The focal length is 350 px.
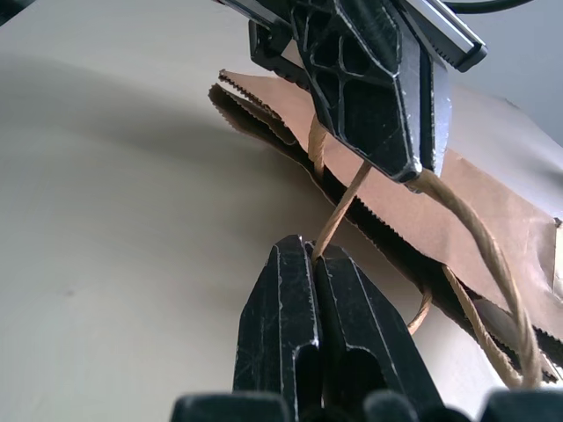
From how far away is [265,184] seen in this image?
0.209m

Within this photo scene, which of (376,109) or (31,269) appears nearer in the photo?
(376,109)

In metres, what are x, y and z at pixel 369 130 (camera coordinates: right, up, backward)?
(0.020, 0.018, -0.075)

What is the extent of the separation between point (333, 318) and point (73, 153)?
177 mm

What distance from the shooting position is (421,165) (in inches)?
2.78

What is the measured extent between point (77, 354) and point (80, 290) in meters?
0.026

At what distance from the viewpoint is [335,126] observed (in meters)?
0.080

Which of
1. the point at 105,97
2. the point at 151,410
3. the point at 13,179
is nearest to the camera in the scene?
the point at 151,410

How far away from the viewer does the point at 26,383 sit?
0.111m

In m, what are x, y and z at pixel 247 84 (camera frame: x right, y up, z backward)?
(-0.014, 0.062, -0.169)

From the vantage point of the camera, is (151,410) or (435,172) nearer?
(435,172)

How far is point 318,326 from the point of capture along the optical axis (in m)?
0.063

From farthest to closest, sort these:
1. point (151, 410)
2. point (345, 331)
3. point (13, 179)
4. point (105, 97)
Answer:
1. point (105, 97)
2. point (13, 179)
3. point (151, 410)
4. point (345, 331)

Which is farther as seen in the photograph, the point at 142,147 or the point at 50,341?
the point at 142,147

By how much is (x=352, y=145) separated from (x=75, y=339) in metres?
0.118

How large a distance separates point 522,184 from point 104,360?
0.425m

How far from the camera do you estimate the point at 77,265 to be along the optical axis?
0.471ft

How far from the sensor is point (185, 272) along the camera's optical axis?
0.513 feet

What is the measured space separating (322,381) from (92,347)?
0.327 feet

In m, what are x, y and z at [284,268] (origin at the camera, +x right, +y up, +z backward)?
(0.002, -0.012, -0.074)

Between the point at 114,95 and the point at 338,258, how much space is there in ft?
0.704

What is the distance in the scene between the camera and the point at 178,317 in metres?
0.141

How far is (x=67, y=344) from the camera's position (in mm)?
122
